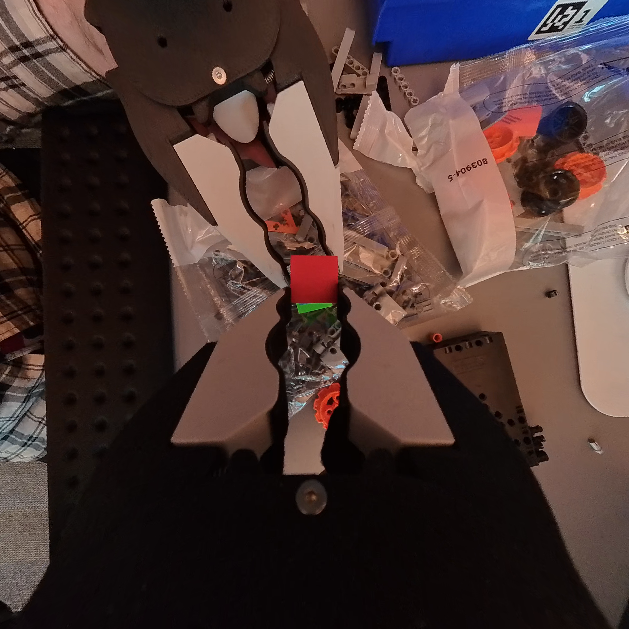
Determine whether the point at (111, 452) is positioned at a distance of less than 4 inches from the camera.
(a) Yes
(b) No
(a)
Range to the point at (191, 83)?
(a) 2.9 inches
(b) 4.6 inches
(b)
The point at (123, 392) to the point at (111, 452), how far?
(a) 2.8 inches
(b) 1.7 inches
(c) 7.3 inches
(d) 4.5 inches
(c)
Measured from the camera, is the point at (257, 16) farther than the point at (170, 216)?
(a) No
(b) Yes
(a)
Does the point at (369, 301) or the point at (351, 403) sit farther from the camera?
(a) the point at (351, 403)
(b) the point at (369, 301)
(b)
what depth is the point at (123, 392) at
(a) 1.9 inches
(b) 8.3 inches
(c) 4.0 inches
(b)
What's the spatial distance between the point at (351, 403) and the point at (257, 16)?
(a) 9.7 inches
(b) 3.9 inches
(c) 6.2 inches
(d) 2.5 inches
(c)
